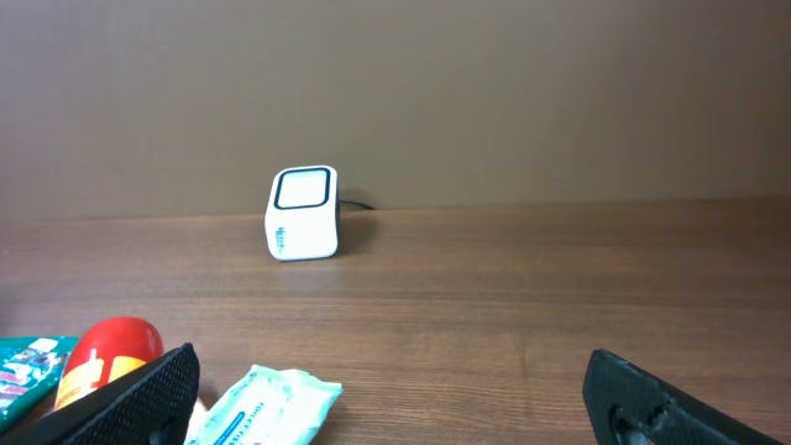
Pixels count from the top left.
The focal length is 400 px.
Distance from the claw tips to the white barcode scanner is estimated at 43cm.
